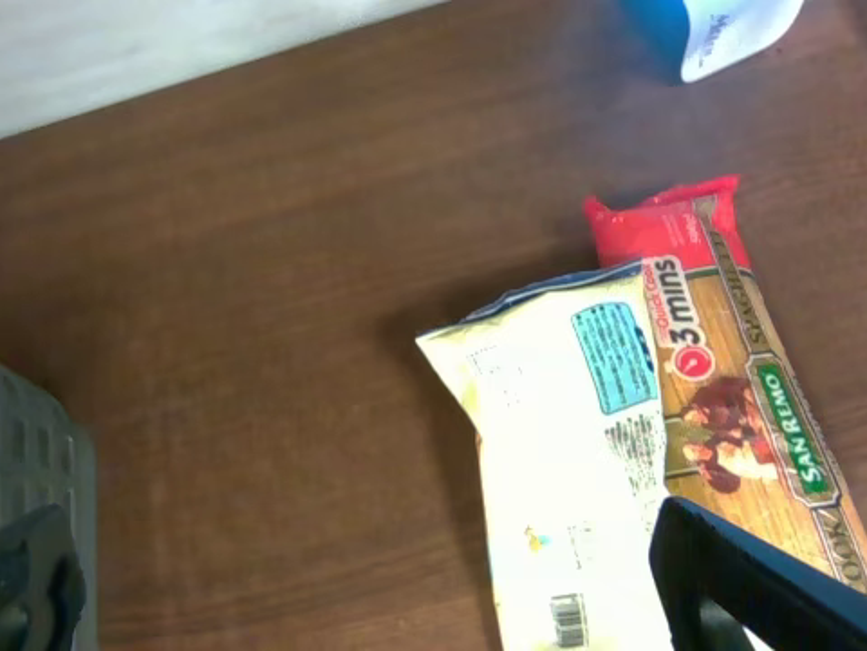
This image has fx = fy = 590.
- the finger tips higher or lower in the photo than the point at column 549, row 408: Lower
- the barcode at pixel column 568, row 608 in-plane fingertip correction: Right: 106mm / down: 193mm
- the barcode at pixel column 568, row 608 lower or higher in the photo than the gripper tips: Lower
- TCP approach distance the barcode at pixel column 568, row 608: 138mm
